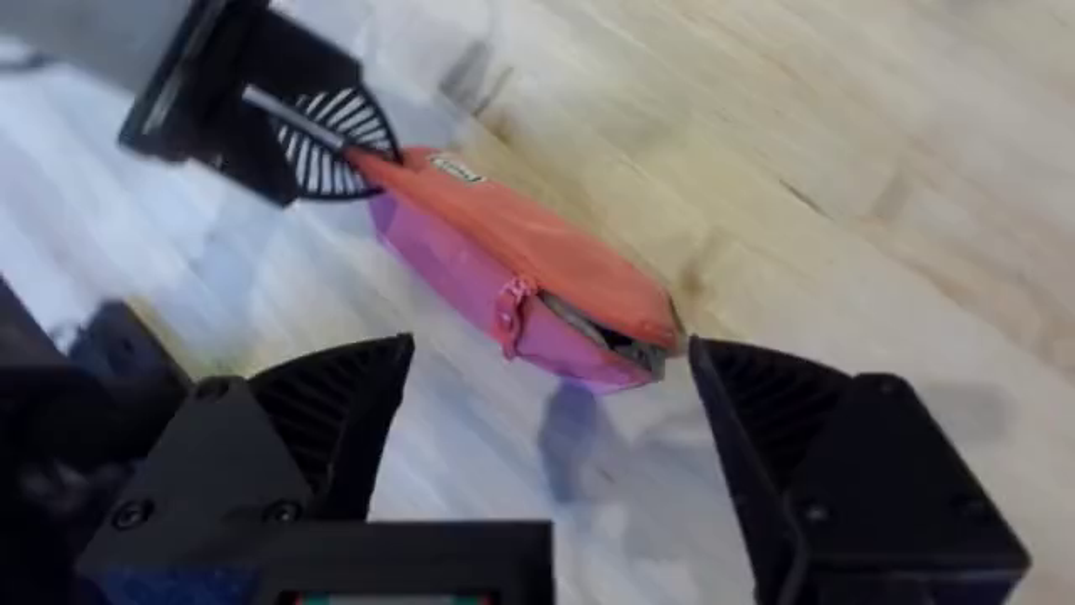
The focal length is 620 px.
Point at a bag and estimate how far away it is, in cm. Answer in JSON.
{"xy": [573, 310], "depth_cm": 31.7}
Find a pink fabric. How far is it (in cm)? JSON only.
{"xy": [464, 274], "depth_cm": 35.0}
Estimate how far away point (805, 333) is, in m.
0.368
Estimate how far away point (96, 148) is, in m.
0.527
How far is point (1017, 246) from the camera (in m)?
0.347
